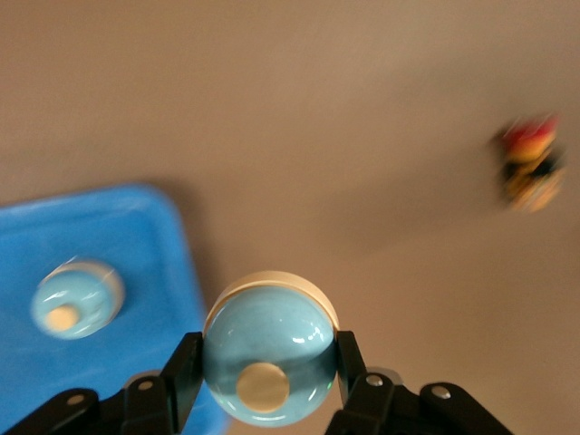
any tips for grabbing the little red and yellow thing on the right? Open the fingers, centre over it and pinch it gently across its narrow sides.
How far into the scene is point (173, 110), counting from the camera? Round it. Roughly 29cm from the viewpoint.
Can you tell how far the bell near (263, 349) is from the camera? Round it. The camera is 13cm from the bell near (263, 349).
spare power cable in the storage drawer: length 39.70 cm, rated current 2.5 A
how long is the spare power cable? 39.70 cm
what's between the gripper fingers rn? a light blue dome with a cream knob
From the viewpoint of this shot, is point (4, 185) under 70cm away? yes
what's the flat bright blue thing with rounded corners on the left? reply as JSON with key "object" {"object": "tray"}
